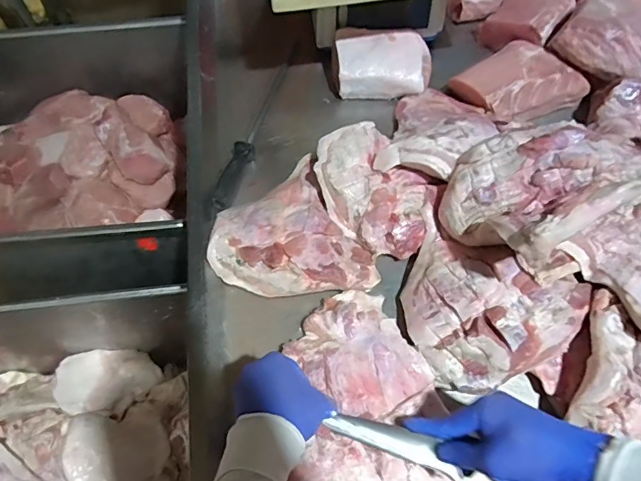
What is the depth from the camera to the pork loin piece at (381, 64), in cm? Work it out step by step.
Edges: (331, 64), (431, 64)
Actual span parallel to the image plane ≈ 17.1 cm
Apparent span = 431 − 331 = 100 px
Focal length ≈ 460 px
Distance = focal length × actual span ÷ apparent span = 460 × 17.1 ÷ 100 = 78.7 cm
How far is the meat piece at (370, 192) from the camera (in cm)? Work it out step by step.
Edges: (319, 139), (422, 242)
Actual span parallel to the image plane ≈ 20.9 cm
Apparent span = √((422 − 319)² + (242 − 139)²) = 146 px
Distance = focal length × actual span ÷ apparent span = 460 × 20.9 ÷ 146 = 65.8 cm
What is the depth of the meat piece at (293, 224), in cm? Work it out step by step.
Edges: (297, 163), (373, 287)
Actual span parallel to the image plane ≈ 20.6 cm
Apparent span = √((373 − 297)² + (287 − 163)²) = 145 px
Distance = focal length × actual span ÷ apparent span = 460 × 20.6 ÷ 145 = 65.4 cm
